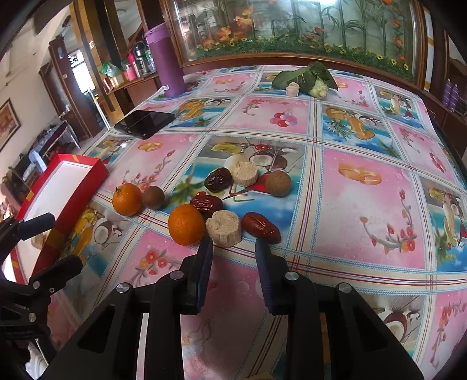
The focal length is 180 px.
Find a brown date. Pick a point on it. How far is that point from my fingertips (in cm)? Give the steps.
Where the fingertips would meet: pixel (233, 244), depth ≈ 12.9 cm
Brown date: pixel (255, 223), depth ≈ 12.8 cm
Ahead = object depth − fingertip depth = 12.8 − 12.9 = -0.1 cm
Right of the fingertips ≈ 1.6 cm
Down from the fingertips ≈ -1.6 cm
Distance = √(ahead² + right² + down²) = √((-0.1)² + 1.6² + (-1.6)²) = 2.3 cm
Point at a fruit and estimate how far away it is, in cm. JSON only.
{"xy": [127, 199], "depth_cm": 15.5}
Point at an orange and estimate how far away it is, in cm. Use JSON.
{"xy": [187, 227], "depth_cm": 12.3}
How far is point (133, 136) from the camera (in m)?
0.303
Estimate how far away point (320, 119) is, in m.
0.232
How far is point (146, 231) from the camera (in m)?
0.156
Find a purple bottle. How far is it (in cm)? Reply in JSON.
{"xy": [172, 74], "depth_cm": 37.7}
